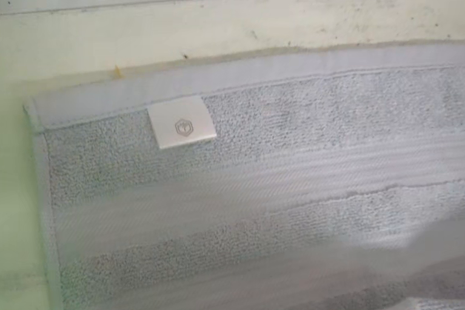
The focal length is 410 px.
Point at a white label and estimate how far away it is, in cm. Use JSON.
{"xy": [182, 121], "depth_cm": 21.7}
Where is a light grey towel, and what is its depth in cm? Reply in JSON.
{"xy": [384, 179], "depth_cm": 23.4}
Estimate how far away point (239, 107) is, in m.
0.224
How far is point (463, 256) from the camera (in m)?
0.234
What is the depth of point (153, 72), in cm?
21.9
